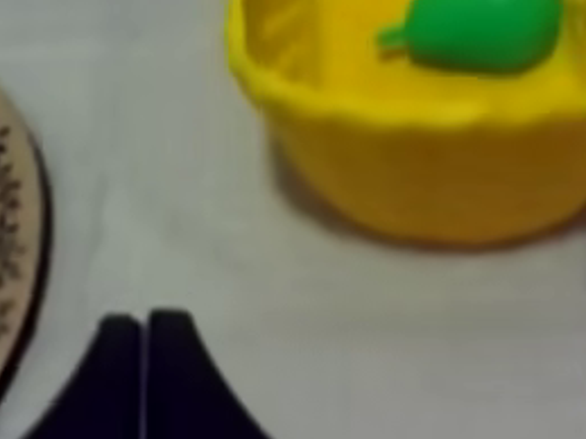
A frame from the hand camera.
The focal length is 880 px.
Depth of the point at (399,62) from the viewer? Maybe 422 millimeters.
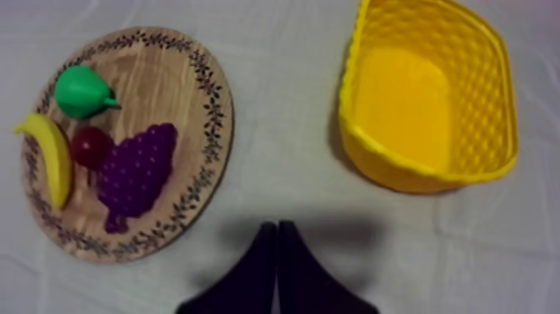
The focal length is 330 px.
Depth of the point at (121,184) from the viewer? Maybe 281 millimeters.
